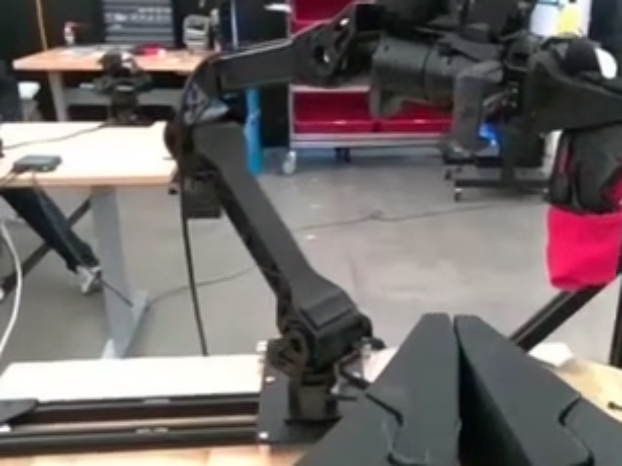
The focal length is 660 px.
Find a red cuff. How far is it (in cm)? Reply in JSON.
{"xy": [584, 234], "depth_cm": 47.4}
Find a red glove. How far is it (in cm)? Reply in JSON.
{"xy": [606, 157], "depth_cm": 45.3}
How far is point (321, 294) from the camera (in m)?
0.717
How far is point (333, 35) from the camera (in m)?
0.541
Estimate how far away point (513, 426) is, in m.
0.069
